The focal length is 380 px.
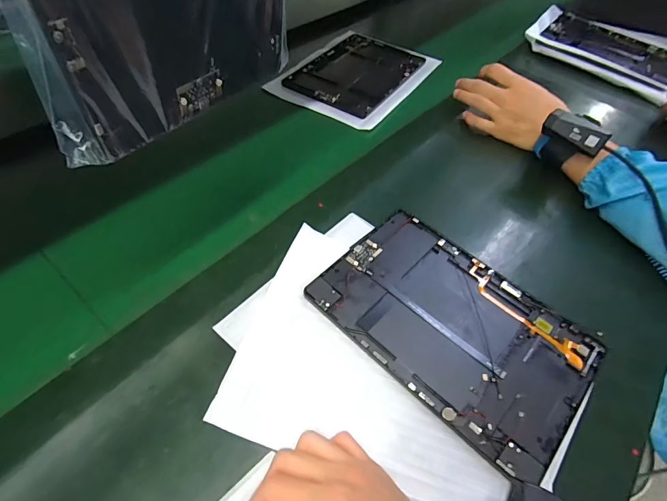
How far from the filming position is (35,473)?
0.264m

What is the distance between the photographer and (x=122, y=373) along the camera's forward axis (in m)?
0.308

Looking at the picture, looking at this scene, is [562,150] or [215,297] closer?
[215,297]

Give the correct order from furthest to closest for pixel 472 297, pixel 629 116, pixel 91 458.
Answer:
1. pixel 629 116
2. pixel 472 297
3. pixel 91 458

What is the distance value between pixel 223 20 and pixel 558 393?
0.381 metres

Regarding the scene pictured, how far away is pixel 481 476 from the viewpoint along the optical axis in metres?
0.277

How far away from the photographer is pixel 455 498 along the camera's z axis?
0.267m

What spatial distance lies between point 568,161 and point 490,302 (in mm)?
262

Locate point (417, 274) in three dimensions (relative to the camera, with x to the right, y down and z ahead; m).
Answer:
(0.084, 0.024, 0.383)

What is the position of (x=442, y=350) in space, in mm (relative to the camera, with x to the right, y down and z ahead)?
(96, 88, 337)

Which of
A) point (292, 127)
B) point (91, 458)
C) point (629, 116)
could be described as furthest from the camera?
point (629, 116)

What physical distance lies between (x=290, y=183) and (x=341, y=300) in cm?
17.2

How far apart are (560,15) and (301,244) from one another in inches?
32.22

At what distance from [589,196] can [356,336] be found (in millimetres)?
360

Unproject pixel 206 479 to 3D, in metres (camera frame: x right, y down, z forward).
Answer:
(-0.090, 0.161, 0.269)

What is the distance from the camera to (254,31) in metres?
0.272

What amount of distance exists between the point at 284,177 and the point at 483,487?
35.8 cm

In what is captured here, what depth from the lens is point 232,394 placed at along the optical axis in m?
0.306

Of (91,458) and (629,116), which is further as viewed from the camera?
(629,116)

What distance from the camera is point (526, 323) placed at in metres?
0.357

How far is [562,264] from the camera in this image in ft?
1.354

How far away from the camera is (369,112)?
0.583m
